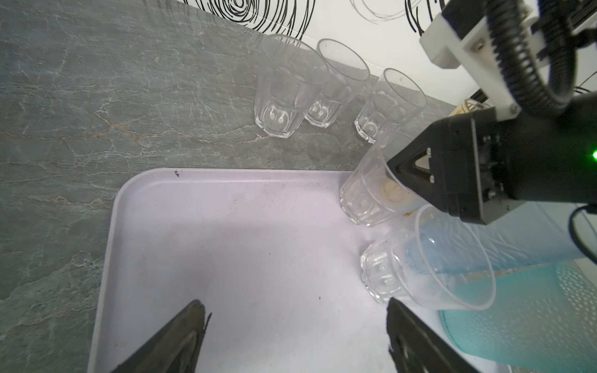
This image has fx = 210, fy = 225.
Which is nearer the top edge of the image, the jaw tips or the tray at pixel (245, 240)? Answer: The tray at pixel (245, 240) is closer to the top edge than the jaw tips.
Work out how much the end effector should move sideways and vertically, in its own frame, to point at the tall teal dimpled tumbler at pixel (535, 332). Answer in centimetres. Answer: Move 20 centimetres to the right and 8 centimetres down.
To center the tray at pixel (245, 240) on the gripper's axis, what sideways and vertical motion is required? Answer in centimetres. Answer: The alignment correction needed for the tray at pixel (245, 240) in the end effector's frame is 5 centimetres to the left and 5 centimetres down.
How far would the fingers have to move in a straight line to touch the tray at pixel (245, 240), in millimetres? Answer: roughly 122 millimetres
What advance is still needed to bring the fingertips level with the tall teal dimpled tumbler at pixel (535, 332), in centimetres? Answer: 4 centimetres from the fingertips.
